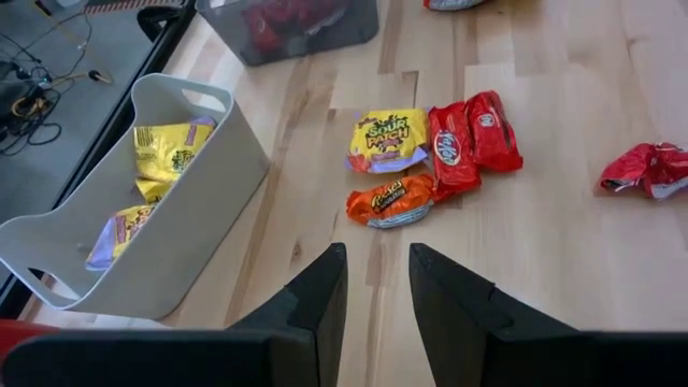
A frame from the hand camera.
Of two statements, 'the white bin at pixel (142, 286) is left of the centre' and 'the white bin at pixel (142, 286) is right of the centre', which is true, the first or the second?
the first
Where should a highlight box go to cover the red candy at pixel (457, 176), right or left?
right
To look directly at the white bin at pixel (142, 286), should a person facing the camera head-on turn left or right?
right
